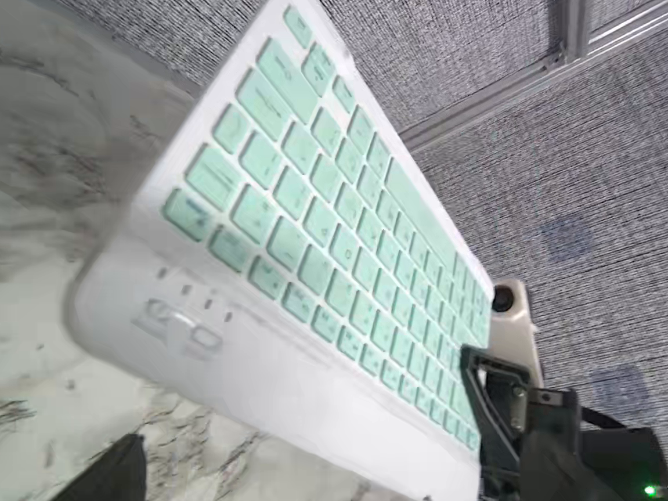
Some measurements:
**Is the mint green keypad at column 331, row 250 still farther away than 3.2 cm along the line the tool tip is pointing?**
yes

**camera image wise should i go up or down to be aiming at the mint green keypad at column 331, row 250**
up

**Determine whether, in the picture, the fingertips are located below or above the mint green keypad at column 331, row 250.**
below

